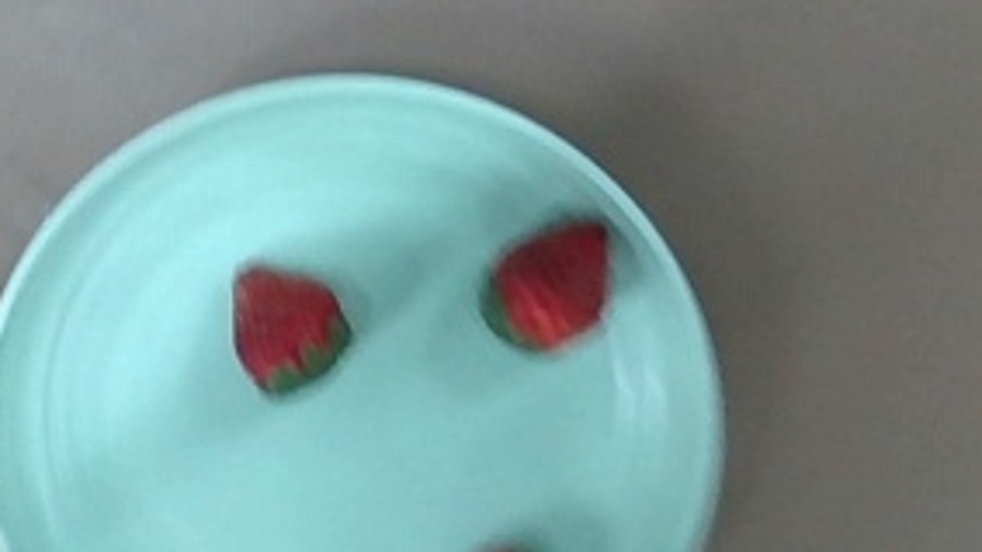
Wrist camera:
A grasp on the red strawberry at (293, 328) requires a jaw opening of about 3 cm.
